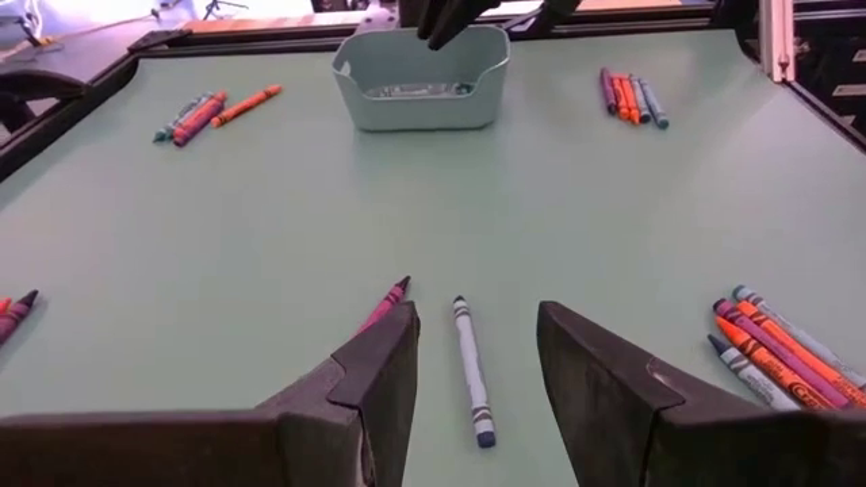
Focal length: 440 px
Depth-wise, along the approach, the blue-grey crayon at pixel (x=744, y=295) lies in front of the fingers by 131 millimeters.
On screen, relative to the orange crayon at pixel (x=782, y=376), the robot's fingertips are higher.
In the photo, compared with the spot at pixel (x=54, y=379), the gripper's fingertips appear higher.
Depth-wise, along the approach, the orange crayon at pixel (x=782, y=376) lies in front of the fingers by 82 millimeters.
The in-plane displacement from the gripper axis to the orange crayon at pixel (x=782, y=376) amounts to 159 millimeters to the right and 76 millimeters down.
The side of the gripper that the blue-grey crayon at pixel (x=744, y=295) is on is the right.
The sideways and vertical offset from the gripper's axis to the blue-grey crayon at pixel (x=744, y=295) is 167 millimeters to the right and 56 millimeters down.
